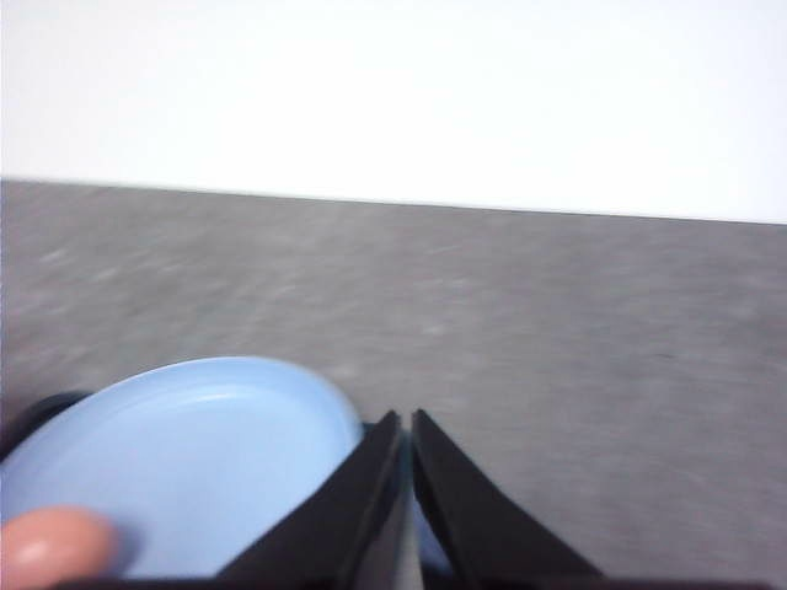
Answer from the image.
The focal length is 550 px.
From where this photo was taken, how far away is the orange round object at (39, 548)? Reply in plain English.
It's about 0.250 m away.
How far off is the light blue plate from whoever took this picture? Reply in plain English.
Estimated at 0.336 m.
